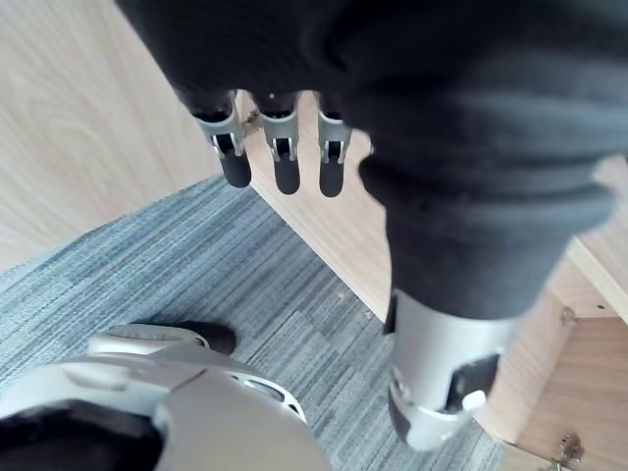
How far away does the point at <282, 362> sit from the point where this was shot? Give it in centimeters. I'd estimate 58 cm.
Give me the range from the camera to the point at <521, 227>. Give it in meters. Around 0.05 m.
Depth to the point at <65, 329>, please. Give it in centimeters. 50 cm from the camera.
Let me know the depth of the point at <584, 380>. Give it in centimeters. 59 cm.
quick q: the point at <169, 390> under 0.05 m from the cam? nope
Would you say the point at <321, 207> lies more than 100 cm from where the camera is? nope
